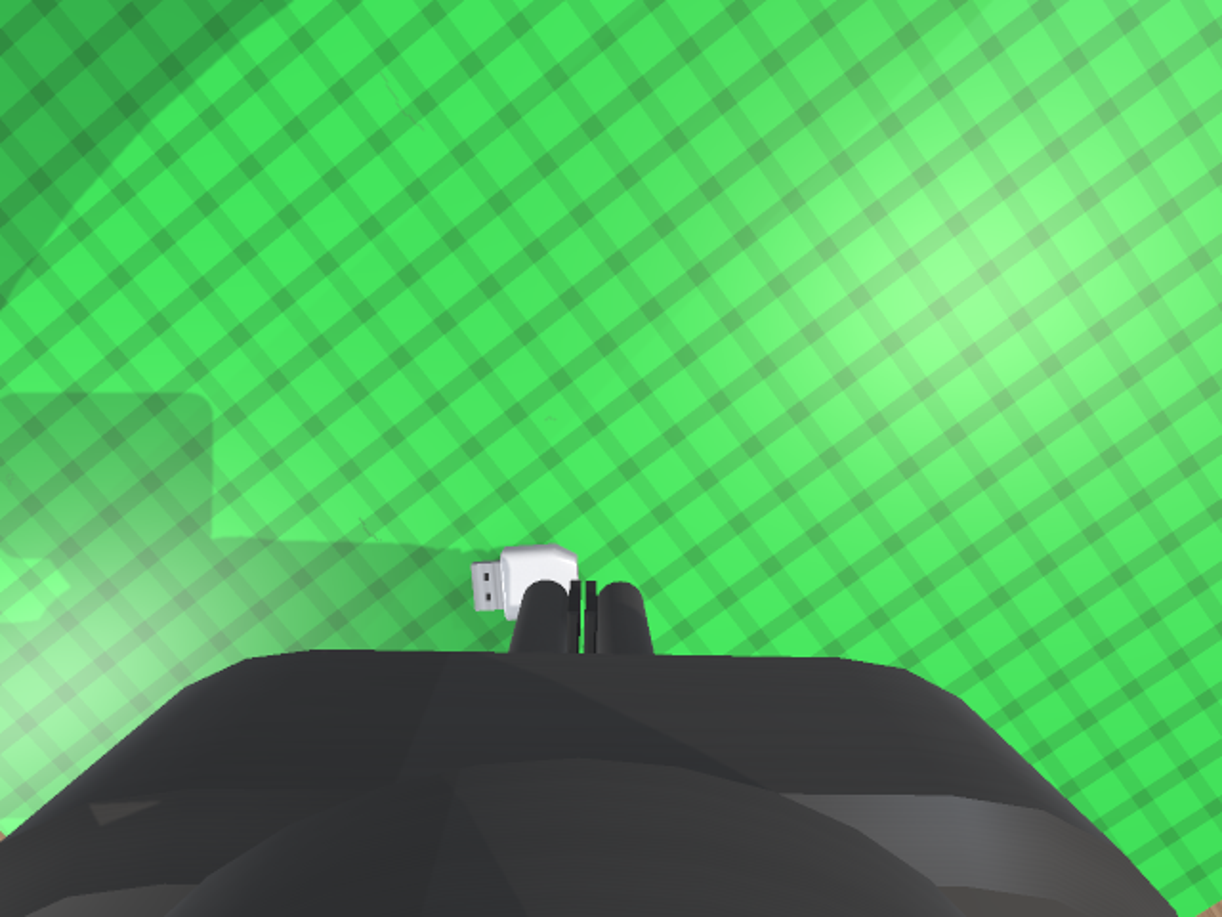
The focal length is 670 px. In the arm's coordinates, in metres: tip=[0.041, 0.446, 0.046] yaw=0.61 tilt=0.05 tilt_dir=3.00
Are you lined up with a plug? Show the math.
Plug: pixel (518, 572)
Spot straight below the gripper: (592, 540)
Offset right in the picture ~ -0.021 m
Offset up in the picture ~ -0.007 m
Picture right, in the arm's axes = (cos(yaw), sin(yaw)) = (cos(0.61), sin(0.61)) = (0.820, 0.573)
Picture up, in the arm's axes = (-sin(yaw), cos(yaw)) = (-0.573, 0.820)
Move = offset right * picture right + offset up * picture up = -0.021 * (0.820, 0.573) + (-0.007) * (-0.573, 0.820) = (-0.013, -0.018) m
New position = tip + move = (0.041, 0.446) + (-0.013, -0.018) = (0.028, 0.428) m
Length of the move = sqrt((-0.013)**2 + (-0.018)**2) = 0.022 m
Lined up (within 0.02 m)? 0.022 >= 0.02, so no
